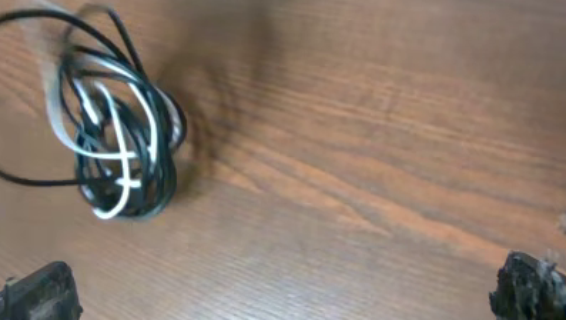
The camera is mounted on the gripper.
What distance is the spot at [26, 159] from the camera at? About 46.6cm.
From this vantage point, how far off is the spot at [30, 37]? About 51.2cm.
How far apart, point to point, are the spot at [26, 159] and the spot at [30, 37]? About 14.7cm.
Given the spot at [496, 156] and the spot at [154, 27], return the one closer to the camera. The spot at [496, 156].
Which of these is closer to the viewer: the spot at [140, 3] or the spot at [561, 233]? The spot at [561, 233].
